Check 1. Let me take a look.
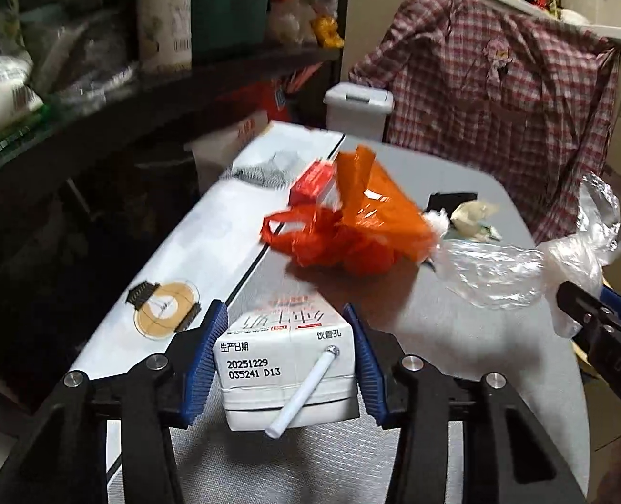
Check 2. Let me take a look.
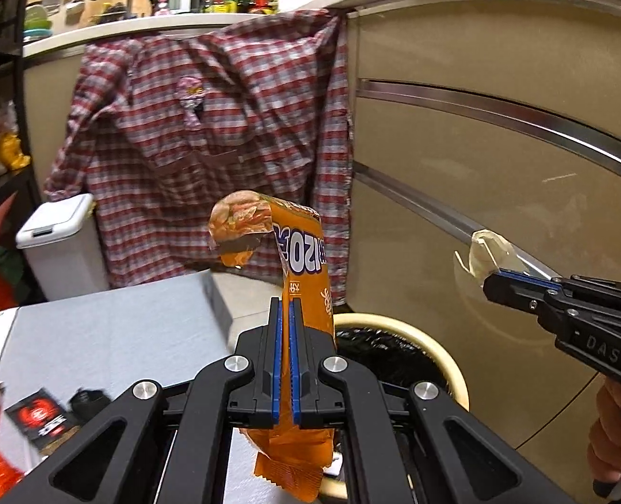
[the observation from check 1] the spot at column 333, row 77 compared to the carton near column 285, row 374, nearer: the carton near column 285, row 374
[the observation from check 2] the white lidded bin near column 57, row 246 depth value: 19.4 inches
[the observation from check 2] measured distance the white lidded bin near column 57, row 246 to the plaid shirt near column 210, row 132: 19.0 inches
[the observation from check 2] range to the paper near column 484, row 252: 6.5 inches
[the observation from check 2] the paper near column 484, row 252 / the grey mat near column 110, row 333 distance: 16.8 inches
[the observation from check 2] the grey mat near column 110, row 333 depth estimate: 12.6 inches
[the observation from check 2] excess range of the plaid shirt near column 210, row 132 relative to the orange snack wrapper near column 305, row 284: 20.8 inches
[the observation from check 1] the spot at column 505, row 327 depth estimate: 9.6 inches
